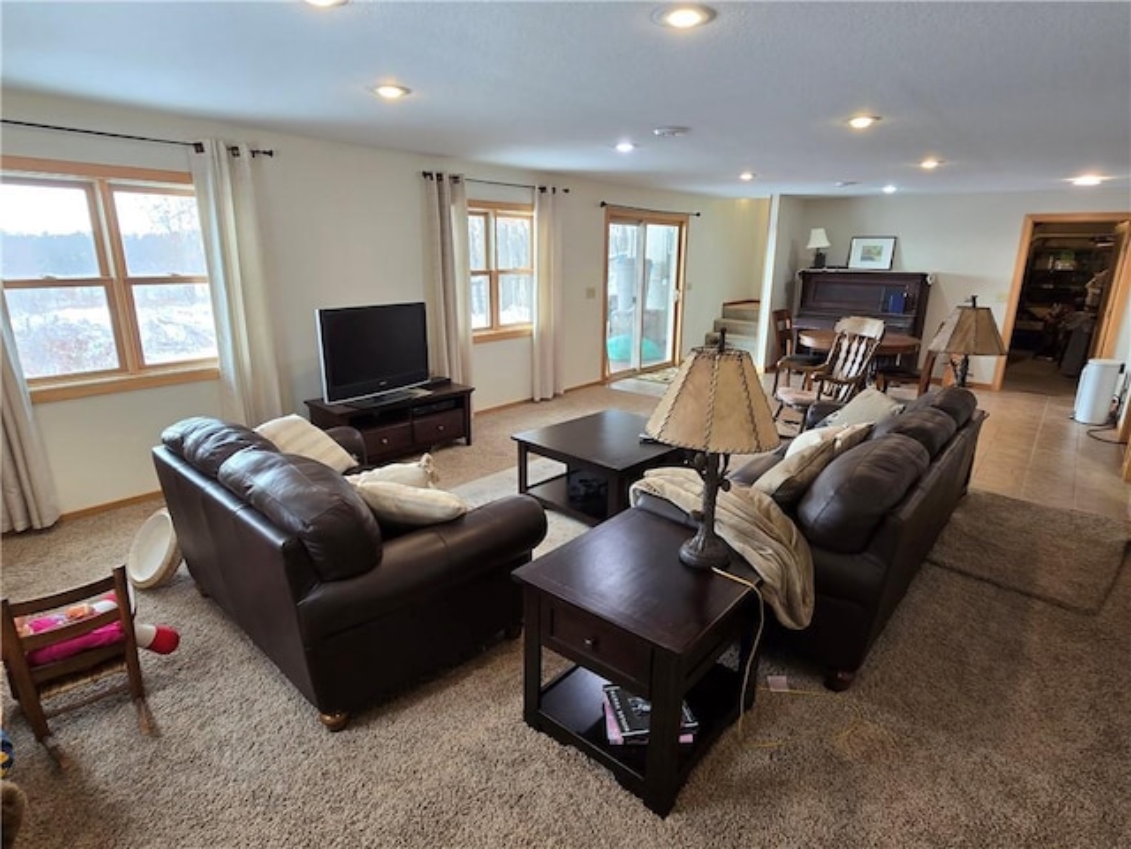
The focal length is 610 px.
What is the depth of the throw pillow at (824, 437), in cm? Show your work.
Edge pixels: (790, 444), (872, 427)
Actual span ≈ 34.9 cm
Apparent span = √((872 − 790)² + (444 − 427)²) = 84 px
Distance from the camera = focal length × actual span / apparent span = 610 × 34.9 / 84 = 253.4 cm
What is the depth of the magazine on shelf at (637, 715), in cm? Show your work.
Edge pixels: (604, 718), (696, 718)
Actual span ≈ 27.4 cm
Apparent span = 696 − 604 = 92 px
Distance from the camera = focal length × actual span / apparent span = 610 × 27.4 / 92 = 181.7 cm
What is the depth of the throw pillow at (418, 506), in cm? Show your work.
Edge pixels: (358, 495), (468, 509)
Actual span ≈ 36.8 cm
Apparent span = √((468 − 358)² + (509 − 495)²) = 111 px
Distance from the camera = focal length × actual span / apparent span = 610 × 36.8 / 111 = 202.2 cm
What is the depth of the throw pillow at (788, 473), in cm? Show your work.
Edge pixels: (768, 496), (833, 441)
Actual span ≈ 30.9 cm
Apparent span = √((833 − 768)² + (496 − 441)²) = 85 px
Distance from the camera = focal length × actual span / apparent span = 610 × 30.9 / 85 = 221.8 cm
